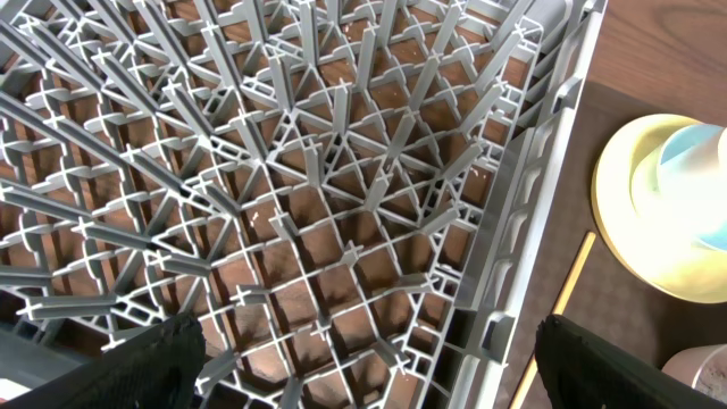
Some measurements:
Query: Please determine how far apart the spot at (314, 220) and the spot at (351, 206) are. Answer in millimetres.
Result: 36
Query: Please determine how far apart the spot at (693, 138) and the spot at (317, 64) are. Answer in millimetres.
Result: 347
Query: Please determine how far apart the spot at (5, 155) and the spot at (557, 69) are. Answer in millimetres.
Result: 477
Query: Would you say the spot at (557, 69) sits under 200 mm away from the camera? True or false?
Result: false
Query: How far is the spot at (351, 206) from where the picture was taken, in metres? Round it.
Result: 0.34
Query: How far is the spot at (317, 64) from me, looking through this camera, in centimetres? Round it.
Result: 36
